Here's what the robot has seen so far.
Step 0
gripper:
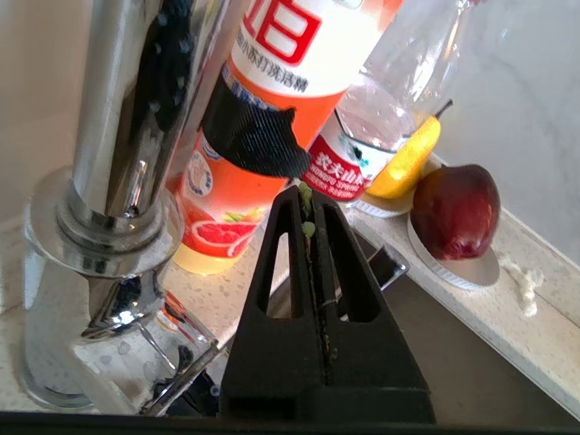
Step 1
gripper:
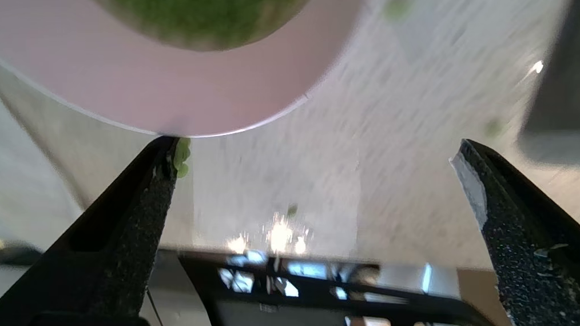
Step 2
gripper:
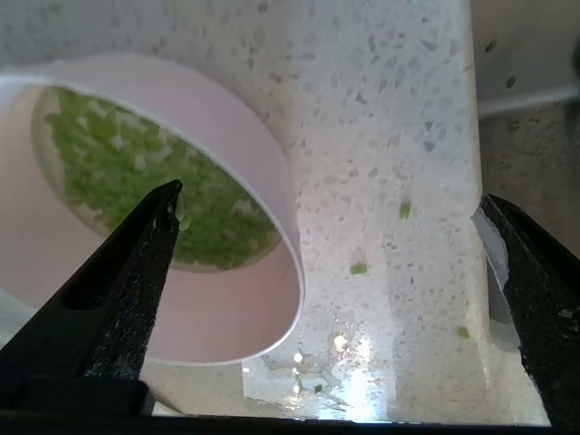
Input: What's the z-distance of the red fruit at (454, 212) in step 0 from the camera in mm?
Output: 351 millimeters
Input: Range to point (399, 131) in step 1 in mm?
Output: 163 millimeters
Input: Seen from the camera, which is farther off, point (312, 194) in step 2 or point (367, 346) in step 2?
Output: point (367, 346) in step 2
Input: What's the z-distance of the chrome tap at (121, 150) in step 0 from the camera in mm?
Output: 89 millimeters
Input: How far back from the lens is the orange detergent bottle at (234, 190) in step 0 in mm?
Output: 191 millimeters
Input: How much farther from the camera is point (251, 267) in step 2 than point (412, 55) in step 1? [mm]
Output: 44 millimeters
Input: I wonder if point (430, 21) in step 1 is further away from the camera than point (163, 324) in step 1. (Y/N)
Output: N
